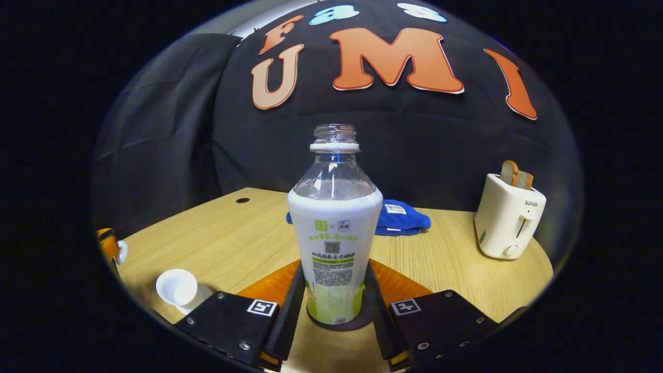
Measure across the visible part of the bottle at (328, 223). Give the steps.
True size ≈ 4.9 cm
Edges: (295, 230), (379, 215)
Size in the image = √((379 − 295)² + (230 − 215)²) = 85 px
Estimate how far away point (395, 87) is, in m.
0.329
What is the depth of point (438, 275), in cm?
20.4
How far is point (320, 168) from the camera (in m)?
0.096
